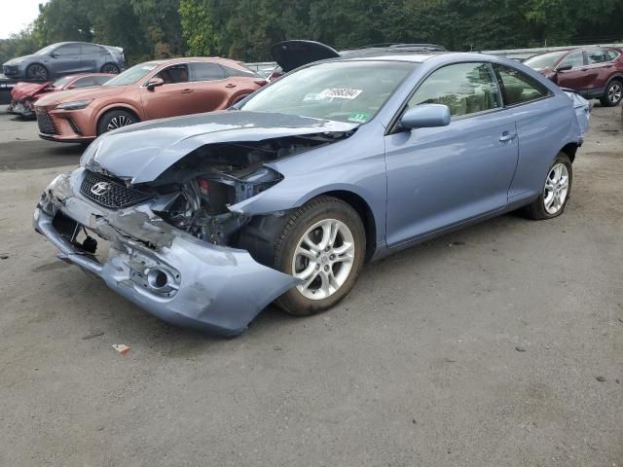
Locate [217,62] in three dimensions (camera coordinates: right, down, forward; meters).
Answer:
(-1.86, -3.38, 11.01)

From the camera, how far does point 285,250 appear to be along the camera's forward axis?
3.18m

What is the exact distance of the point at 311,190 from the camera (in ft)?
10.6

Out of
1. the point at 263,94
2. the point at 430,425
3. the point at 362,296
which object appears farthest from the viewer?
the point at 263,94

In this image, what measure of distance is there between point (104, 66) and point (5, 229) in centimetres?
1511

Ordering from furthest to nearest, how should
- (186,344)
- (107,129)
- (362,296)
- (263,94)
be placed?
1. (107,129)
2. (263,94)
3. (362,296)
4. (186,344)

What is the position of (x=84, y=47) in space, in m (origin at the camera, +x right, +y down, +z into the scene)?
(-7.59, -6.23, 18.58)

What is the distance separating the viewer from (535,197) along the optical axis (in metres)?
5.03

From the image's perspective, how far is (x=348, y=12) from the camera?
48281mm

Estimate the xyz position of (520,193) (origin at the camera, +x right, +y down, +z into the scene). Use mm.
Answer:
(1794, -347, 4777)

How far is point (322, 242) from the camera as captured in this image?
3.42 meters

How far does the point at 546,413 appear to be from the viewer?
2.54 meters

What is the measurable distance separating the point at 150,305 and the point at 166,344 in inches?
12.4

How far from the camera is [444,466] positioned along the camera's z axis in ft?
7.30

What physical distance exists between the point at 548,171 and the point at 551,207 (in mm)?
458

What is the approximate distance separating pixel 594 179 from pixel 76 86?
11411mm

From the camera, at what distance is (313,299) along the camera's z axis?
3.41 m

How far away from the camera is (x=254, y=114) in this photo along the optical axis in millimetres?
4082

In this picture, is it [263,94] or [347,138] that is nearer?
[347,138]

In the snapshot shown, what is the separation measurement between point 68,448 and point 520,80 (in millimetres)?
4396

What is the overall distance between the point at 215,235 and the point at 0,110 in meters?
19.6

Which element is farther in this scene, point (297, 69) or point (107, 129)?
point (107, 129)

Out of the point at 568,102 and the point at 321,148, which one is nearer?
the point at 321,148
